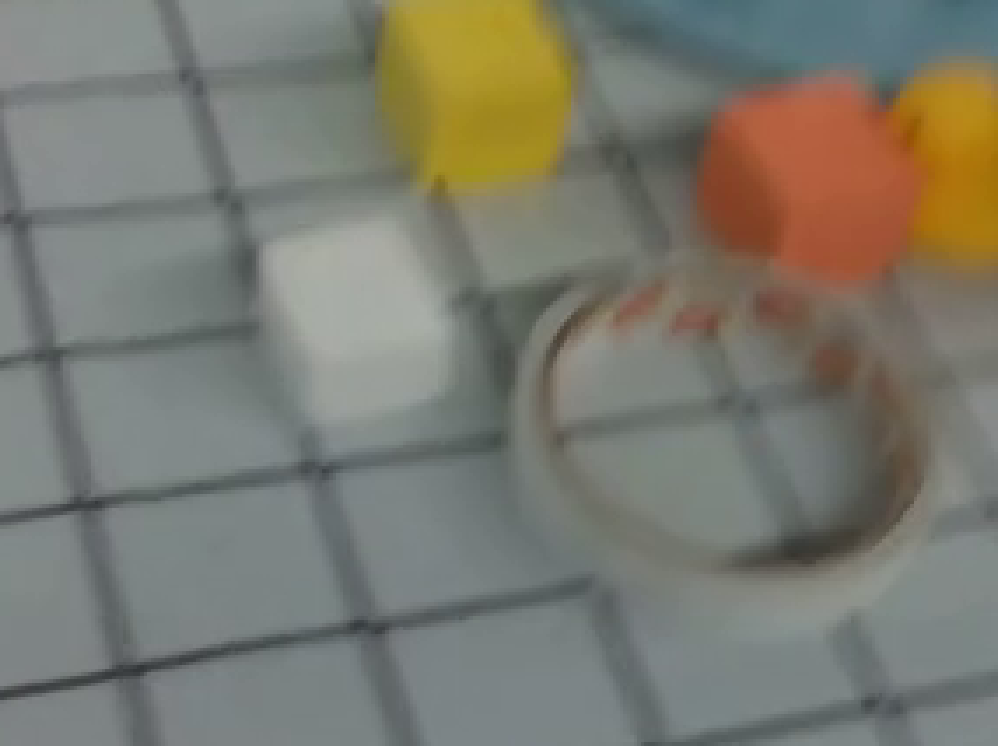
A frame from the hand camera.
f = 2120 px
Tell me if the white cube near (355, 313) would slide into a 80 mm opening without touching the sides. yep
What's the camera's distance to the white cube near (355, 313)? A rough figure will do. 0.44 m
